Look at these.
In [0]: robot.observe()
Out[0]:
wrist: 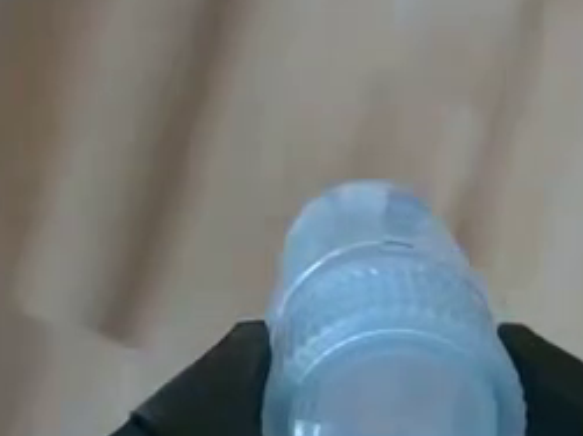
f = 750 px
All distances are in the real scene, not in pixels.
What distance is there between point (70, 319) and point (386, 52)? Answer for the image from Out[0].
0.142 meters
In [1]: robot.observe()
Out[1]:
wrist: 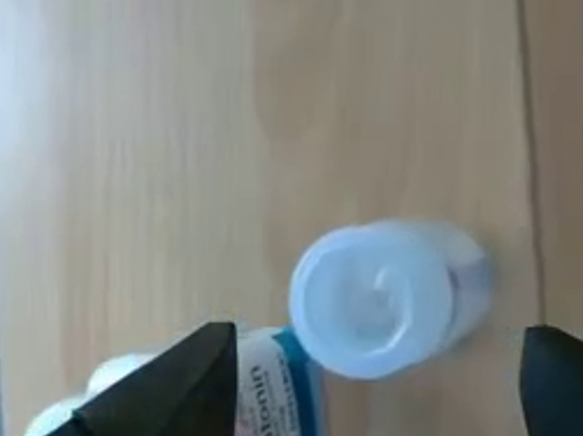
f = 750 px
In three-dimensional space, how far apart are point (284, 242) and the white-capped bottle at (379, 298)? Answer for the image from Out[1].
0.081 meters
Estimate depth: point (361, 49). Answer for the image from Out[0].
0.254 meters
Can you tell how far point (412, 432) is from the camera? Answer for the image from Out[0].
0.087 meters
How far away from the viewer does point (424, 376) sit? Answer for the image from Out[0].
0.086 meters
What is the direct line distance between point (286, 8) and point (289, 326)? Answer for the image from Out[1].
0.096 meters
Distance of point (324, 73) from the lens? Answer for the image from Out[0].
0.255 meters
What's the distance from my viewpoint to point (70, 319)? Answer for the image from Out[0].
0.264 meters
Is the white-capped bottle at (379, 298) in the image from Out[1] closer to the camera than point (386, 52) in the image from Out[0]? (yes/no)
yes
